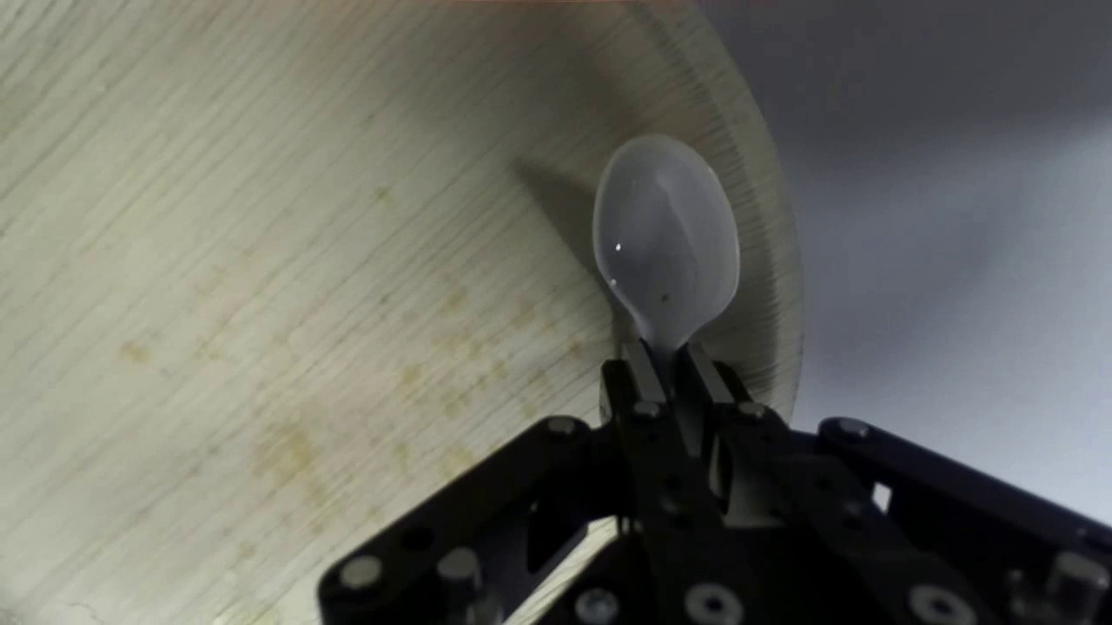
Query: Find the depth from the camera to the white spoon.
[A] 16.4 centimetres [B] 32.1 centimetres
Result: [A] 16.4 centimetres
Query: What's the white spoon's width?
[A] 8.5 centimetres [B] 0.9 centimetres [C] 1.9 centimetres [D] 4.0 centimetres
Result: [D] 4.0 centimetres
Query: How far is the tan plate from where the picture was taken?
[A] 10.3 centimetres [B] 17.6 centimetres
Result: [B] 17.6 centimetres
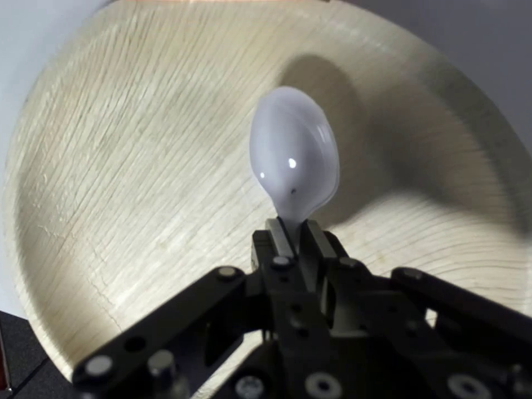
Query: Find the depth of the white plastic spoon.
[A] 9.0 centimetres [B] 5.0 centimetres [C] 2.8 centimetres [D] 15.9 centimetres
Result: [D] 15.9 centimetres
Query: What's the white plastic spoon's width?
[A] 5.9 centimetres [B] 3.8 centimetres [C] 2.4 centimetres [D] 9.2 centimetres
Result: [B] 3.8 centimetres
